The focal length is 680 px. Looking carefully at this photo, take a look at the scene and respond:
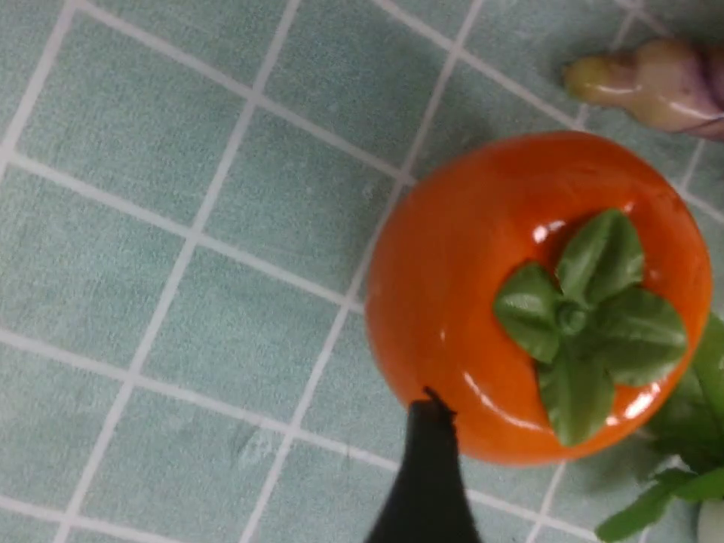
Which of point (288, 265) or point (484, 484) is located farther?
point (484, 484)

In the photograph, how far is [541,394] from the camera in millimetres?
139

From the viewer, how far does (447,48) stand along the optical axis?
200 millimetres

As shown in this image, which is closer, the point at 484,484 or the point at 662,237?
the point at 662,237

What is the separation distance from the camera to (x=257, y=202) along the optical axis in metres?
0.18

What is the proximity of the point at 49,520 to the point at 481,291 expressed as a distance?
12.4cm

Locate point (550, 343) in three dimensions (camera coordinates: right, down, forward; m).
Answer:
(0.038, 0.015, 0.139)

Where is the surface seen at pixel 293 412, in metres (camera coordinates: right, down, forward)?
(-0.019, 0.040, 0.193)

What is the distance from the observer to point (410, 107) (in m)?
0.20

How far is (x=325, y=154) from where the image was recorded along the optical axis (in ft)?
0.62

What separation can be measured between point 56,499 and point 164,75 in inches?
4.37

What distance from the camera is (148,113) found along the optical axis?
17.0cm

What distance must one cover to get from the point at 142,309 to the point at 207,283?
0.02m

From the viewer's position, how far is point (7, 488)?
0.17m

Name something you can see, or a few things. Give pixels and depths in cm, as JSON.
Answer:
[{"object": "persimmon", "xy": [532, 302], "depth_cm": 13.8}]

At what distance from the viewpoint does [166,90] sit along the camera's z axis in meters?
0.17

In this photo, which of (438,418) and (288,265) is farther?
(288,265)

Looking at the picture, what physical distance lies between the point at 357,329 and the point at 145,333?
0.06 m
